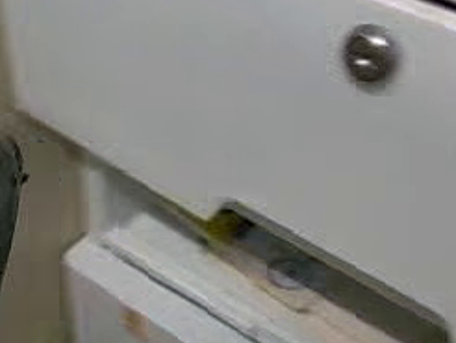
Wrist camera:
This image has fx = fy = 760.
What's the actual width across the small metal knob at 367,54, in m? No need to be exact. Best guess: 0.02 m.
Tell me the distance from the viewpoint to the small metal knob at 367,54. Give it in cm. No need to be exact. That's 24 cm.
